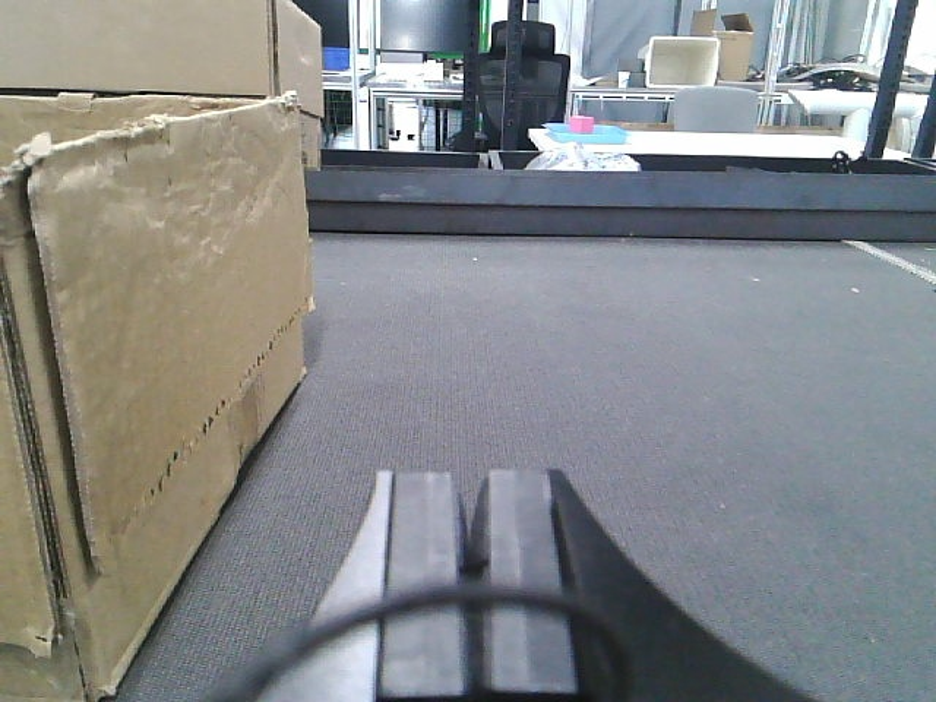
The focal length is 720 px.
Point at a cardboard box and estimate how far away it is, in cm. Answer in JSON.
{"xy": [154, 234], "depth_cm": 28.1}
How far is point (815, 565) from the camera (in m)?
0.352
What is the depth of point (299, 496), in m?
0.397
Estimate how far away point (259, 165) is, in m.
0.402
